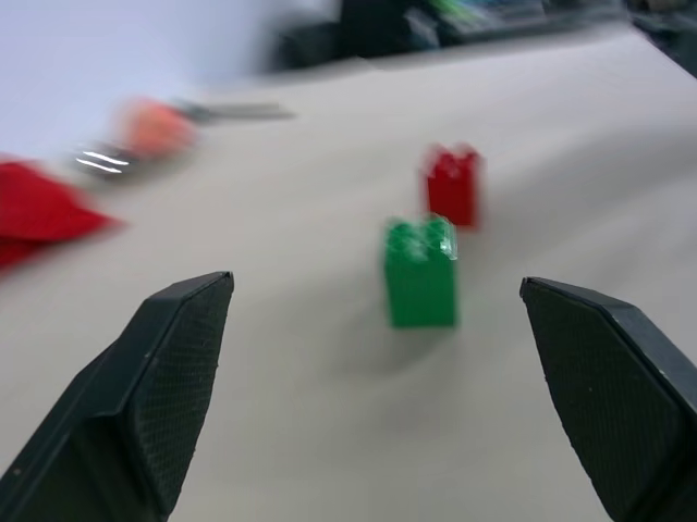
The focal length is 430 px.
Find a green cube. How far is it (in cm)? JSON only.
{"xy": [419, 250], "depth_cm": 20.0}
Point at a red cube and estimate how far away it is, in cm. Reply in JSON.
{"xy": [451, 171], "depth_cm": 26.2}
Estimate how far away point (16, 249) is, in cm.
34.1
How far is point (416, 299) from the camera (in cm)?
20.4
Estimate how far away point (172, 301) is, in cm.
7.4
